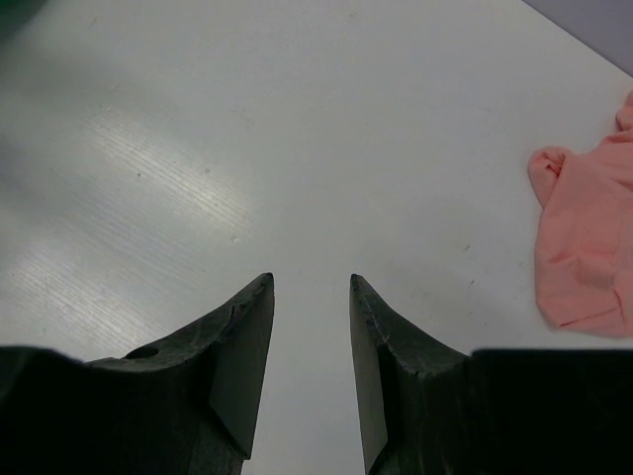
I'd like to know the distance between point (282, 387) and point (553, 39). (in cm)
Answer: 49.2
Judging from the image, how far is point (243, 417) from point (141, 28) (cm)?
Answer: 41.4
Depth to point (613, 242), please. (in cm)
Answer: 40.3
Point (141, 28) closer than 80 cm to the lens? (Y/N)
Answer: Y.
Given point (243, 417) and point (216, 356), return the one farther from the camera.
Answer: point (243, 417)
How far apart are point (613, 242) and point (294, 50) in real space, point to point (cm)?
Answer: 39.0
Say the depth of point (294, 50). (in cm)
Answer: 40.4
Between point (553, 39) and point (282, 387), which is at greater depth?
Answer: point (553, 39)
